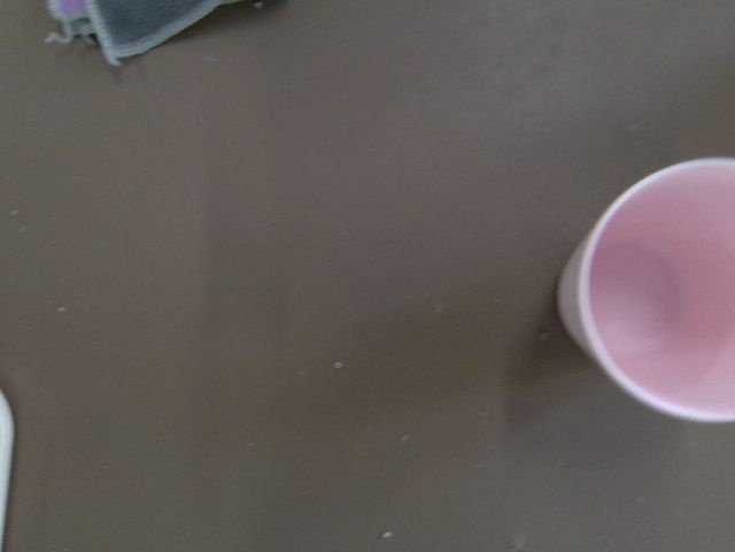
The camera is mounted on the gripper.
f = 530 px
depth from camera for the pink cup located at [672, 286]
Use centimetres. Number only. 23.6
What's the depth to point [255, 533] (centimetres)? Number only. 25.8
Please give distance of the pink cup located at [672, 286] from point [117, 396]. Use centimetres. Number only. 27.3
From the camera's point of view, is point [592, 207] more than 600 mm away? No.
